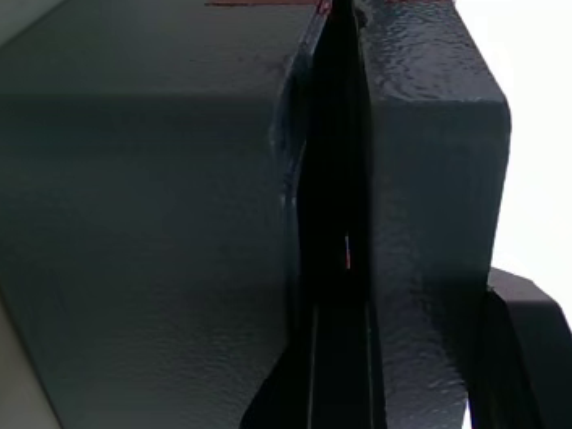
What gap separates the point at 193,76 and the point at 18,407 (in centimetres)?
6.0

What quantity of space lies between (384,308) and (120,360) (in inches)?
1.55

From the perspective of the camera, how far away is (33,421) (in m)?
0.10

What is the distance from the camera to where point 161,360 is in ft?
0.30

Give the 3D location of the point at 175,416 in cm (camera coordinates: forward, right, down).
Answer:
(9.7, -1.7, 3.1)

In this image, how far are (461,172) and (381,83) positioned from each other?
0.55 inches

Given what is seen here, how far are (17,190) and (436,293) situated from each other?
0.173 feet

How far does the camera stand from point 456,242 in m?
0.08

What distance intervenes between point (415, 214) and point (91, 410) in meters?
0.06

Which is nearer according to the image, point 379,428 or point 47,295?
point 379,428

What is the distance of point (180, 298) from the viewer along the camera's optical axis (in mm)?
83

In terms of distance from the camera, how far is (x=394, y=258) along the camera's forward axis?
0.08 meters

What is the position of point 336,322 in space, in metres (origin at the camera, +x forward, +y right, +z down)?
(0.074, 0.006, 0.013)

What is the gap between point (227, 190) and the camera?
73 mm

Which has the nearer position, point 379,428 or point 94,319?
point 379,428

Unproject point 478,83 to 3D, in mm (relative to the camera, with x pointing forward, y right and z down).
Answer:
(73, 22, -15)

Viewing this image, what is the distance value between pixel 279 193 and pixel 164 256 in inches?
0.69

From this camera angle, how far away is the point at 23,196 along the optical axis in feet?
0.25

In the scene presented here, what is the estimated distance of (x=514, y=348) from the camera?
0.07 metres

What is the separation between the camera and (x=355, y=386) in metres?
0.07
